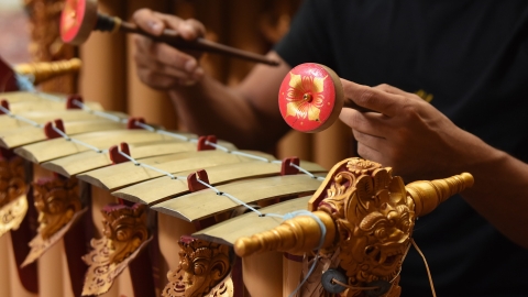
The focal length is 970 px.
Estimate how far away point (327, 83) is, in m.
0.804
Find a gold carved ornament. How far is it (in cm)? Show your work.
Pixel: (54, 212)
Endpoints: (23, 266), (66, 178)
Apparent size = √((66 − 23)² + (266 − 178)²) = 98 px
True size ≈ 10.0 cm
Distance = focal length × true size ÷ apparent size = 970 × 10.0 ÷ 98 = 99.0 cm
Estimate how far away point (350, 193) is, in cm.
77.9
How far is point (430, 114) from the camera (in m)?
0.916
